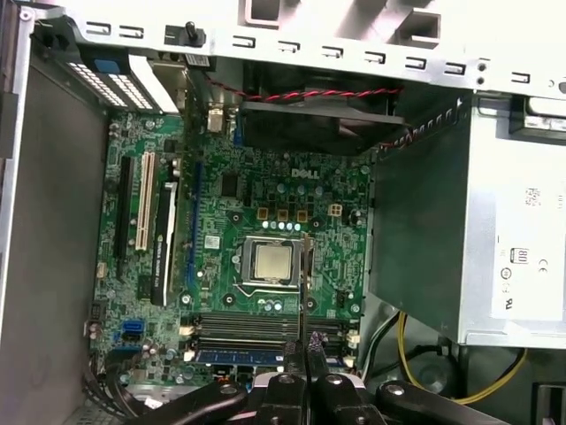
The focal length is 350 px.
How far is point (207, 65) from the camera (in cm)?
18.4
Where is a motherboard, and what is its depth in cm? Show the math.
Position in the image: (209, 214)
Endpoints: (100, 236), (367, 265)
Apparent span = √((367 − 100)² + (265 − 236)²) = 269 px
Actual span ≈ 24.8 cm
Distance from the camera = focal length × actual span / apparent span = 350 × 24.8 / 269 = 32.3 cm
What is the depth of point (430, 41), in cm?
31.3
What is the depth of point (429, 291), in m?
0.229
